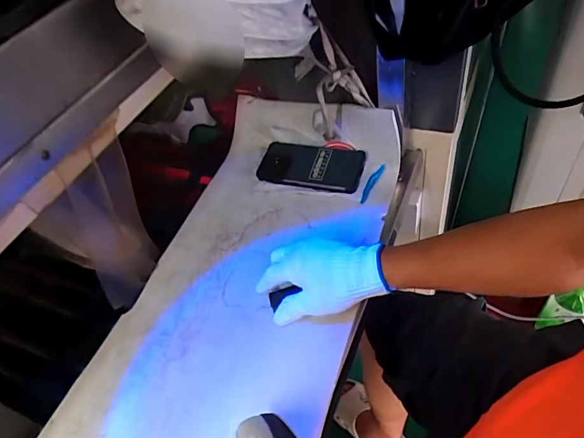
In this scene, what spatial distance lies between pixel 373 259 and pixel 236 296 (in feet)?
0.638

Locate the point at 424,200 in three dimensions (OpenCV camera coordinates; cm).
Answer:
(24.8, -3.4, 77.2)

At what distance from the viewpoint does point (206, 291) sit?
22.61 inches

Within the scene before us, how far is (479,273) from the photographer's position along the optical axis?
43.8 centimetres

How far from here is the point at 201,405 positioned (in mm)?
483

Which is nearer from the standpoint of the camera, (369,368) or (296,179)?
(296,179)

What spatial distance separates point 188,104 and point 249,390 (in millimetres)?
516

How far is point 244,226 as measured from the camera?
63.6cm

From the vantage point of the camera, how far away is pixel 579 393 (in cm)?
29.2

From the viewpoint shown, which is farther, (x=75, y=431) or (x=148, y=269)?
(x=148, y=269)

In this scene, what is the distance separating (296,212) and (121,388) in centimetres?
32.2

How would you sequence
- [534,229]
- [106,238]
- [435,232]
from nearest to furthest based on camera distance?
[534,229]
[106,238]
[435,232]

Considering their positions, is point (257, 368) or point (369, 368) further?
point (369, 368)

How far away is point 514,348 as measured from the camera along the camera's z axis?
1.854 ft

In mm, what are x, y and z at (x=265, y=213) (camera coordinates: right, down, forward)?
(-39, -7, 644)

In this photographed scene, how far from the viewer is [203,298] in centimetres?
56.7

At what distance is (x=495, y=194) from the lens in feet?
4.004

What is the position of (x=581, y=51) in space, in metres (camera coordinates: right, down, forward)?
(0.397, -0.230, 0.557)

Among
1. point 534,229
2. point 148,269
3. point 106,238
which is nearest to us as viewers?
point 534,229

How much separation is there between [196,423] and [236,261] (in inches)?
8.29

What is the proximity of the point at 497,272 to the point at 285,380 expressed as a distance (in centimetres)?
26.6

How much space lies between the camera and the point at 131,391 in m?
0.505

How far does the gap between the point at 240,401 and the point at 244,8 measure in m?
0.412
